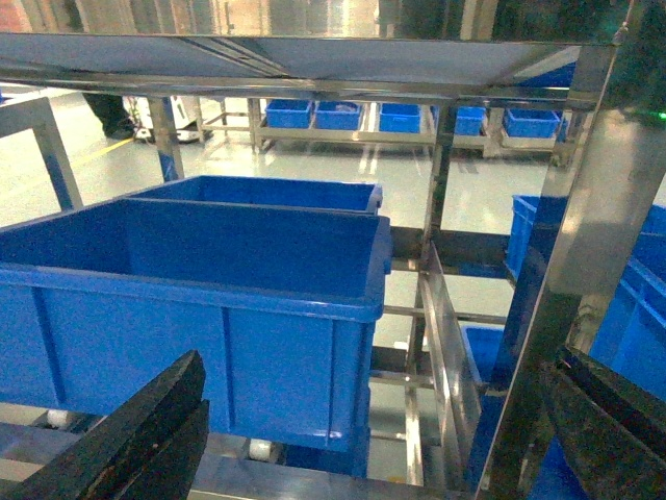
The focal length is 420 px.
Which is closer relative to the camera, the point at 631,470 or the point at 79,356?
the point at 631,470

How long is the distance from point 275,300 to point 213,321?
6.8 centimetres

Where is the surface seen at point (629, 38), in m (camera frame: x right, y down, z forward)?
(0.114, -0.089, 0.168)

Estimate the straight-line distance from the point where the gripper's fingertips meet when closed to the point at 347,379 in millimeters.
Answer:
299

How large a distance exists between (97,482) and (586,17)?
0.211 metres

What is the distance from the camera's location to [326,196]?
3.348 ft

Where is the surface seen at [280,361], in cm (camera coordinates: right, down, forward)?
(-5.7, 9.2, 38.5)

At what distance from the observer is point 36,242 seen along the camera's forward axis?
1.817ft

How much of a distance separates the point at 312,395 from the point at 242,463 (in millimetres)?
100

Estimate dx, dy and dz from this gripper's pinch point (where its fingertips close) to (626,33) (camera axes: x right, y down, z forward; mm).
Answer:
(105, -113, 67)

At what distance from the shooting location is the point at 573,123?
0.666 feet

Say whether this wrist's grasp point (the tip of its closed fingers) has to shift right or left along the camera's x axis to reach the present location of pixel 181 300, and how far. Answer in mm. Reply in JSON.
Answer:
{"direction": "left", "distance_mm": 147}

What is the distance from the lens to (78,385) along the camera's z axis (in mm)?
439

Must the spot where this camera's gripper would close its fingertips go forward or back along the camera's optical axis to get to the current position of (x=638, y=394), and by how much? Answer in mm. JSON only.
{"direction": "back", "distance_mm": 21}

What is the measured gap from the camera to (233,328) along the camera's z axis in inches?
14.92

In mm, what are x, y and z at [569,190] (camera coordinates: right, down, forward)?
(112, -35, 208)

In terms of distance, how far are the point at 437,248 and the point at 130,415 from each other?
102.3 cm

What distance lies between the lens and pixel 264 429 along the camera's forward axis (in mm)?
420

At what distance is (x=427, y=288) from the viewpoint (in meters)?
0.934

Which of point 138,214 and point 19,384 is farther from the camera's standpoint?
point 138,214

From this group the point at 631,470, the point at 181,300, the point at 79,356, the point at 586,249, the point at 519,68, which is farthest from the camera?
the point at 79,356

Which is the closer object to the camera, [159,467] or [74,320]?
[159,467]

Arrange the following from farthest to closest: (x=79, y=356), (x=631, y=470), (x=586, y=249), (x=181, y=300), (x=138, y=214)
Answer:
(x=138, y=214) > (x=79, y=356) > (x=181, y=300) > (x=586, y=249) > (x=631, y=470)

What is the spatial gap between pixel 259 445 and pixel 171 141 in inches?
32.51

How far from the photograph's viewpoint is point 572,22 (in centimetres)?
16.6

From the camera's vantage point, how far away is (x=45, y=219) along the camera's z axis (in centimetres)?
57.6

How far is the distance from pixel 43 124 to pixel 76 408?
81.8 cm
